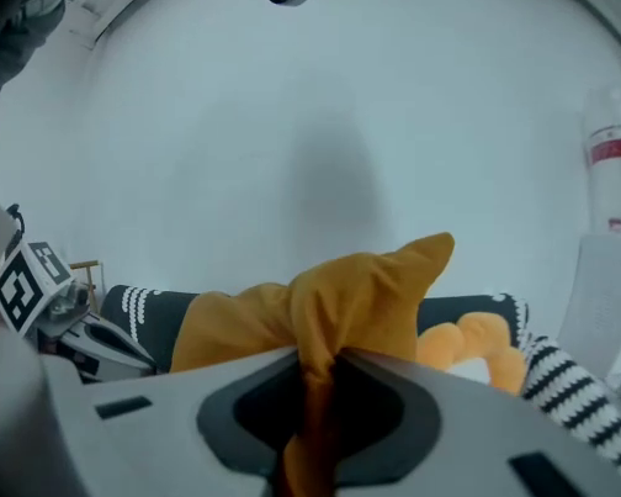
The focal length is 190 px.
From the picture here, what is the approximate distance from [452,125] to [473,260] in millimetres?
351

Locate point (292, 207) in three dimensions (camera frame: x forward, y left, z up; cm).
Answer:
(46.3, 4.5, 10.1)

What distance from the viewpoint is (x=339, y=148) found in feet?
1.39

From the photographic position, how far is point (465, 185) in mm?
361

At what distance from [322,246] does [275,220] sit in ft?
0.45

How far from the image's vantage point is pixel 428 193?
0.39 m

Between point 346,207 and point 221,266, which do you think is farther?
point 221,266

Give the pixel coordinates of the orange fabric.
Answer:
[350, 296]

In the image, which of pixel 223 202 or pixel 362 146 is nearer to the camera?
pixel 362 146

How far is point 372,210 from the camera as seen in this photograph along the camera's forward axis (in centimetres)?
42.1

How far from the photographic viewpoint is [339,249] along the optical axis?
446mm

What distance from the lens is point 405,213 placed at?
403mm

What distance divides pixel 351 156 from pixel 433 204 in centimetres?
22.5

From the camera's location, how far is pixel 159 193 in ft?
1.86

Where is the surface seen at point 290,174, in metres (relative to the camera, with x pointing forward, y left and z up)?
(0.457, 0.052, 0.185)

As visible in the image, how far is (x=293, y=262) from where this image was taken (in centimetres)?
47.5

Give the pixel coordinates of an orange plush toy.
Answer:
(484, 343)

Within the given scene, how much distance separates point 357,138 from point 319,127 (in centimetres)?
10.0

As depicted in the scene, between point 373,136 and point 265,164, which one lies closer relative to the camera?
point 373,136
